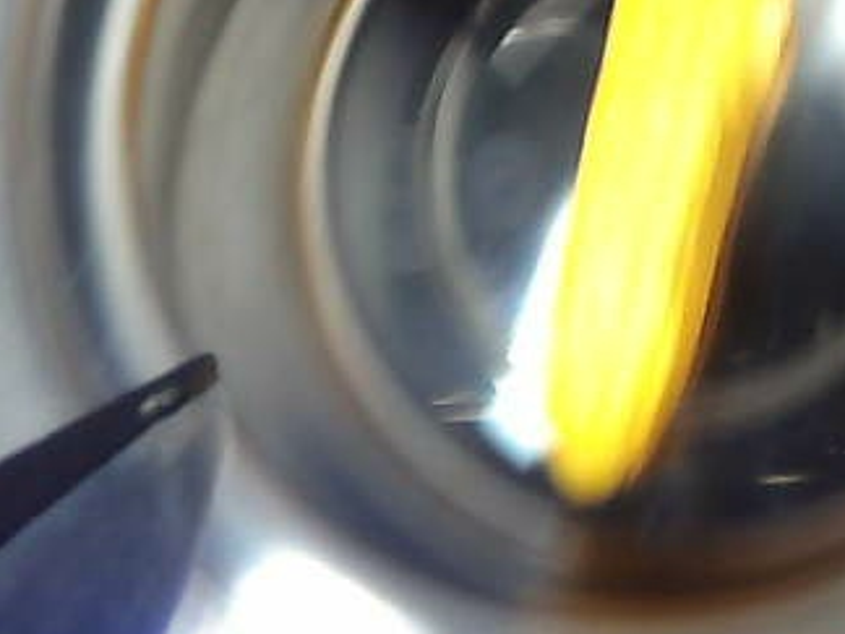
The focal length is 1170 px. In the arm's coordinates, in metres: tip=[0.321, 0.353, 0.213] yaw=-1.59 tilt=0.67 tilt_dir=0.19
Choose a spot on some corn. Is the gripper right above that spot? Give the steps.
Corn: at (671, 173)
Where the gripper would land: (704, 450)
Gap right in the picture ≈ -0.001 m
Gap up in the picture ≈ 0.053 m
Picture right, in the arm's axes = (cos(yaw), sin(yaw)) = (cos(-1.59), sin(-1.59)) = (-0.019, -1.000)
Picture up, in the arm's axes = (-sin(yaw), cos(yaw)) = (1.000, -0.019)
Move = gap right · picture right + gap up · picture up = -0.001 · (-0.019, -1.000) + 0.053 · (1.000, -0.019) = (0.053, 0.000) m
Goal = tip + move = (0.321, 0.353) + (0.053, 0.000) = (0.374, 0.353) m
Length of the move = √(0.053² + 0.000²) = 0.053 m
Lined up (within 0.02 m)? 0.053 ≥ 0.02, so no
